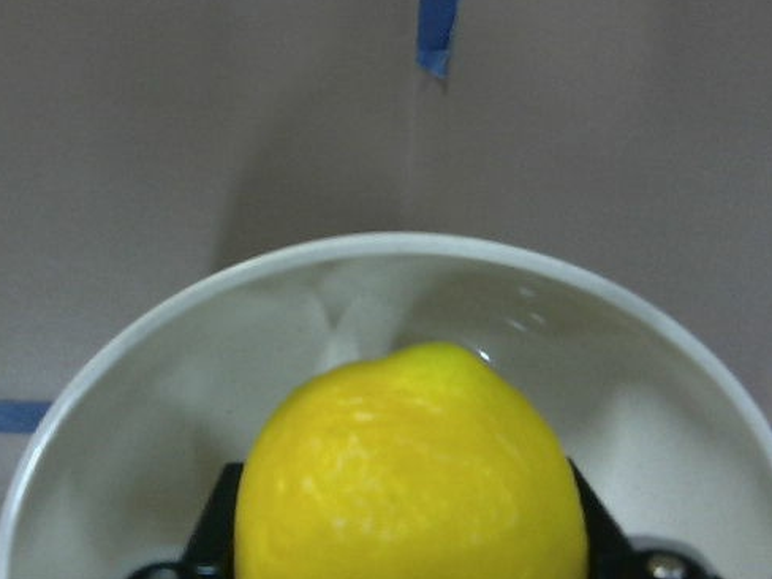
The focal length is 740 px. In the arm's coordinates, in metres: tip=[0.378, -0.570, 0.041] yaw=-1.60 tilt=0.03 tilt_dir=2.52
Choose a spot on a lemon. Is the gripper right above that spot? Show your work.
Lemon: pixel (405, 484)
Spot straight below the gripper: (394, 495)
Offset right in the picture ≈ 0.001 m
Offset up in the picture ≈ 0.013 m
Picture right, in the arm's axes = (cos(yaw), sin(yaw)) = (cos(-1.60), sin(-1.60)) = (-0.029, -1.000)
Picture up, in the arm's axes = (-sin(yaw), cos(yaw)) = (1.000, -0.029)
Move = offset right × picture right + offset up × picture up = 0.001 × (-0.029, -1.000) + 0.013 × (1.000, -0.029) = (0.013, -0.001) m
New position = tip + move = (0.378, -0.570) + (0.013, -0.001) = (0.391, -0.571) m
Distance to move = √(0.013² + (-0.001)²) = 0.013 m
Lined up (within 0.02 m)? 0.013 < 0.02, so yes
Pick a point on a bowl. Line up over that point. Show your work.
Bowl: pixel (317, 302)
Spot straight below the gripper: (394, 495)
Offset right in the picture ≈ -0.019 m
Offset up in the picture ≈ 0.030 m
Picture right, in the arm's axes = (cos(yaw), sin(yaw)) = (cos(-1.60), sin(-1.60)) = (-0.029, -1.000)
Picture up, in the arm's axes = (-sin(yaw), cos(yaw)) = (1.000, -0.029)
Move = offset right × picture right + offset up × picture up = -0.019 × (-0.029, -1.000) + 0.030 × (1.000, -0.029) = (0.031, 0.018) m
New position = tip + move = (0.378, -0.570) + (0.031, 0.018) = (0.409, -0.552) m
Distance to move = √(0.031² + 0.018²) = 0.036 m
Lined up to begin with (within 0.02 m)? 0.036 ≥ 0.02, so no
